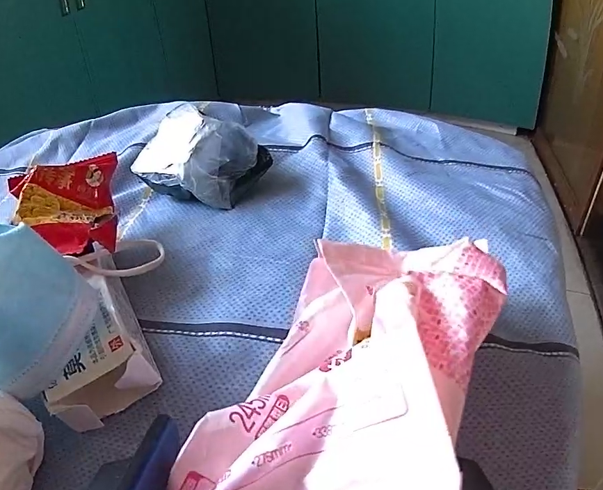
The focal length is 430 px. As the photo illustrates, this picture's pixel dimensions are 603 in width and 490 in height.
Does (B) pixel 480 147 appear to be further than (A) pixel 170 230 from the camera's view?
Yes

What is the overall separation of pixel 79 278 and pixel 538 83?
5.588 feet

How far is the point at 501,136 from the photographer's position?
1508 millimetres

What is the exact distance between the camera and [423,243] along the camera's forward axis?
0.222 m

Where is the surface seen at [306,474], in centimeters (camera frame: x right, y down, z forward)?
(0.1, 4.7, 7.9)

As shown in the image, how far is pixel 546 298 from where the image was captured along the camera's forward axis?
18.8 cm

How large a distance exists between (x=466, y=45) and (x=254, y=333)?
155.9 centimetres

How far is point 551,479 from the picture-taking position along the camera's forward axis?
4.68 inches

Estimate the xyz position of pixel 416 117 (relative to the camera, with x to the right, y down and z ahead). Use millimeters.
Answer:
(99, -113, 354)

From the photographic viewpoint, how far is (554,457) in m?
0.126

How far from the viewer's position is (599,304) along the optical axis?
82.9cm

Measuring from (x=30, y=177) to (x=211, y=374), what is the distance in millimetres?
150

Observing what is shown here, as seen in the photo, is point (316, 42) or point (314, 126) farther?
point (316, 42)

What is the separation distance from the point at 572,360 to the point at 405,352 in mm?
124

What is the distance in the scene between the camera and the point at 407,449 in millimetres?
75

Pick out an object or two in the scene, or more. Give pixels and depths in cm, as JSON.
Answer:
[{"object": "grey crumpled bag", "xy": [207, 153], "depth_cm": 25.3}, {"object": "red snack wrapper", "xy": [68, 194], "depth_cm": 21.6}, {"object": "small carton", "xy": [102, 362], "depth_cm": 14.0}, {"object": "pink wrapper", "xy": [332, 431], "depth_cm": 8.4}]

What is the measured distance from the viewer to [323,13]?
1437 mm

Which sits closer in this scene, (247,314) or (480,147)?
(247,314)
